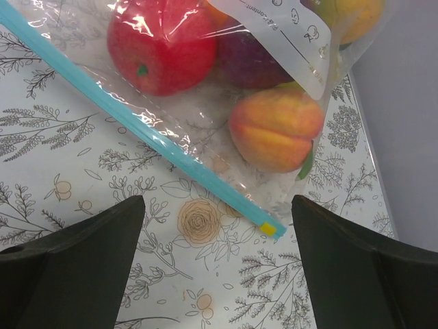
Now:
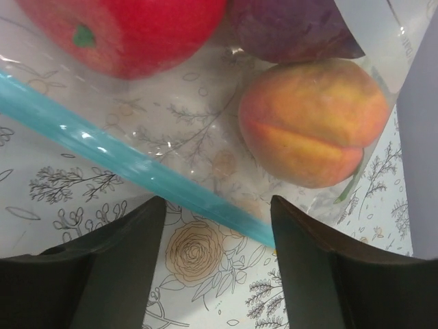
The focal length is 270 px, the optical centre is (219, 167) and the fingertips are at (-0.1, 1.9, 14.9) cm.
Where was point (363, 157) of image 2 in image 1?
[312, 147]
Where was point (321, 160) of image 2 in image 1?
[279, 145]
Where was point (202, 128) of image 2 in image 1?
[206, 136]
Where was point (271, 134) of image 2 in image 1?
[246, 130]
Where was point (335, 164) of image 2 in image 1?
[289, 149]
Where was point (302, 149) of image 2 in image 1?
[266, 138]
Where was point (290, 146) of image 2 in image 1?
[258, 136]
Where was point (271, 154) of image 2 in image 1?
[248, 145]
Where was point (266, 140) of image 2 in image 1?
[243, 134]
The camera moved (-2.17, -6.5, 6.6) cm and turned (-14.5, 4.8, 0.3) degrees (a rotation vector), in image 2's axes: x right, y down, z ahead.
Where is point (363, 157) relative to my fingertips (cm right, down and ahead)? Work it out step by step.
Match in image 1: (312, 147)
Lens distortion: small
With the camera's turn undone = (312, 147) rotated by (14.5, -4.8, -0.3) degrees = (291, 76)
Parallax in y = 76 - 157 = -81 px
Pixels from centre = 76 - 167 = -91 px
Depth = (focal length * move down - pixels from centre * move ahead) / parallax = (270 * (-6.5) - (-91) * 6.6) / (-81) = (-1755 - (-600.6)) / (-81) = -1154.4 / (-81) = 14.3 cm
Right of the camera = (x - centre x) * depth / focal length = (363 - 219) * 14.3 / 270 = 7.6 cm
Down from the camera = (y - centre y) * depth / focal length = (157 - 167) * 14.3 / 270 = -0.5 cm
From the fingertips = (right, down, depth) - fingertips = (7.6, -0.5, 14.3) - (-0.1, 1.9, 14.9) = (7.7, -2.4, -0.6) cm
Would closing now pinch that exact spot? no
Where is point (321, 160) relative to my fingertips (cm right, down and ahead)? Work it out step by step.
Match in image 1: (279, 145)
Lens distortion: small
With the camera's turn undone = (279, 145) rotated by (14.5, -4.8, -0.3) degrees = (258, 74)
Parallax in y = 74 - 160 = -86 px
Pixels from centre = 74 - 167 = -93 px
Depth = (focal length * move down - pixels from centre * move ahead) / parallax = (270 * (-6.5) - (-93) * 6.6) / (-86) = (-1755 - (-613.8)) / (-86) = -1141.2 / (-86) = 13.3 cm
Right of the camera = (x - centre x) * depth / focal length = (321 - 219) * 13.3 / 270 = 5.0 cm
Down from the camera = (y - centre y) * depth / focal length = (160 - 167) * 13.3 / 270 = -0.3 cm
From the fingertips = (right, down, depth) - fingertips = (5.0, -0.3, 13.3) - (-0.1, 1.9, 14.9) = (5.1, -2.2, -1.6) cm
Would closing now pinch that exact spot? no
